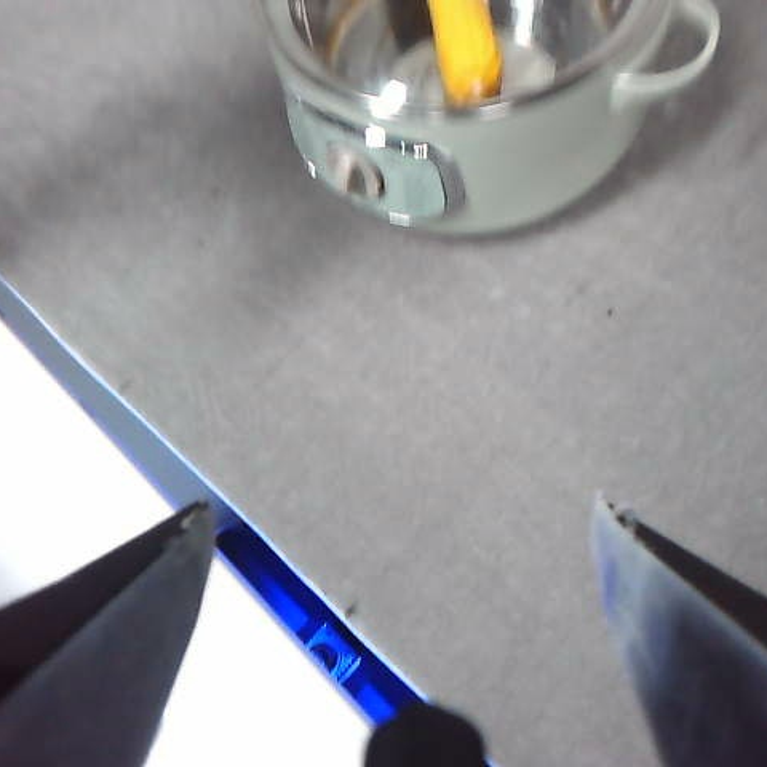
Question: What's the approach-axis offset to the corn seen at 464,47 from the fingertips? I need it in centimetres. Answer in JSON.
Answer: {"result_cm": 37}

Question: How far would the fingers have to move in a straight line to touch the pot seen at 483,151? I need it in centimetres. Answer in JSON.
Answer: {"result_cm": 30}

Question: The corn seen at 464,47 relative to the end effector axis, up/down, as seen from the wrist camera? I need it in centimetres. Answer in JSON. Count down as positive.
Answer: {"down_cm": -10}

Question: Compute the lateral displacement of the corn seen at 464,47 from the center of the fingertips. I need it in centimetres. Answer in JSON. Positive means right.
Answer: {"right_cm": 3}

